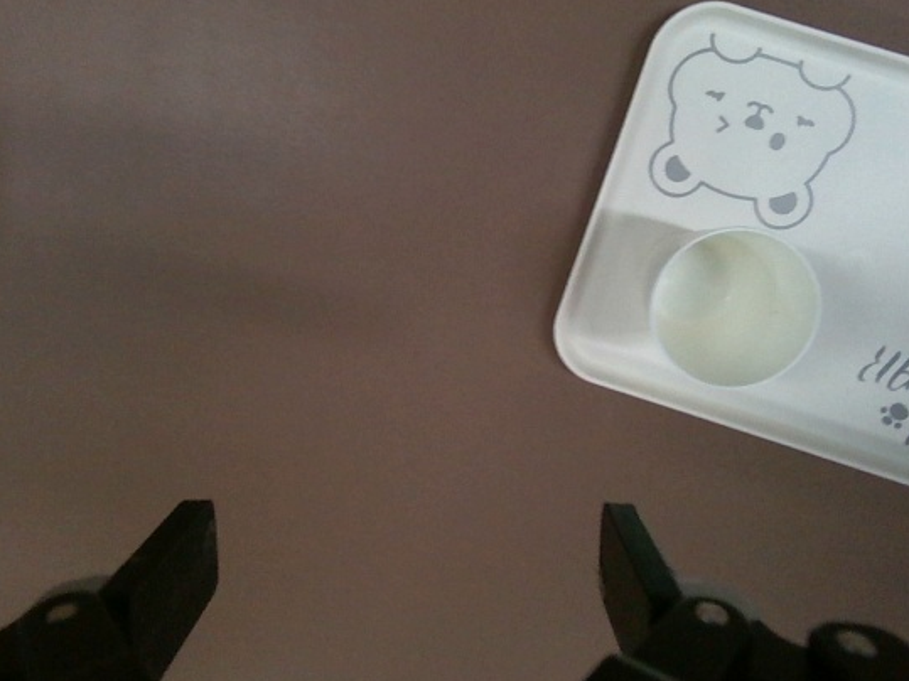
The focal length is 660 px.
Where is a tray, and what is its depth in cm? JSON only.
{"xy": [869, 182], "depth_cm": 36.2}
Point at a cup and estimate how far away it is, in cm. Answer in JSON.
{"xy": [737, 299], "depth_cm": 37.7}
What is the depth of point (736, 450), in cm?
39.8
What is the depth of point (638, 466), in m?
0.405
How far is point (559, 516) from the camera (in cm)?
41.6
